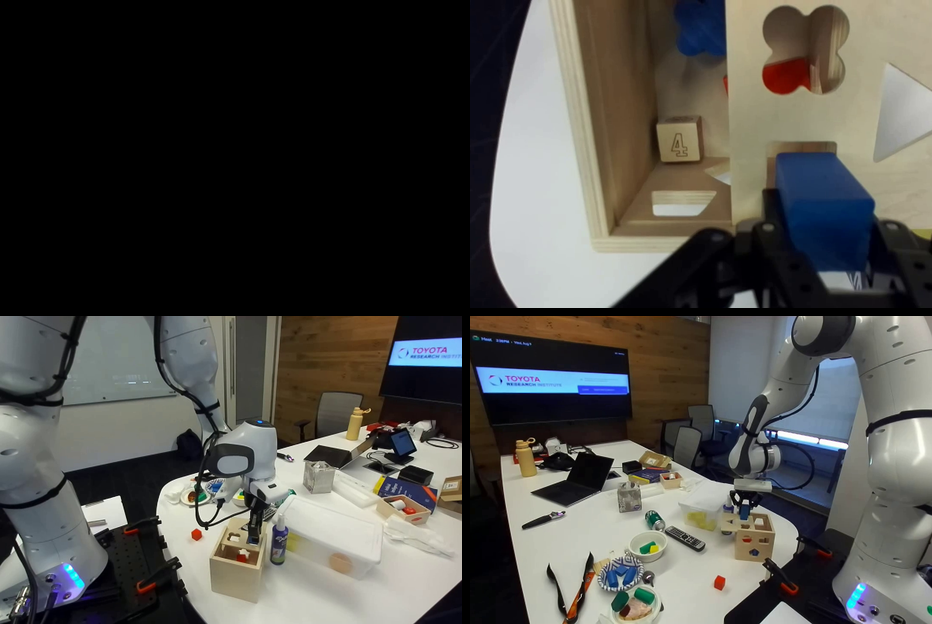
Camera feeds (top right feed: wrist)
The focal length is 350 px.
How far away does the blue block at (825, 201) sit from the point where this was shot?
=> 12.4 cm
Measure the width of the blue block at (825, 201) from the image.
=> 3.2 cm
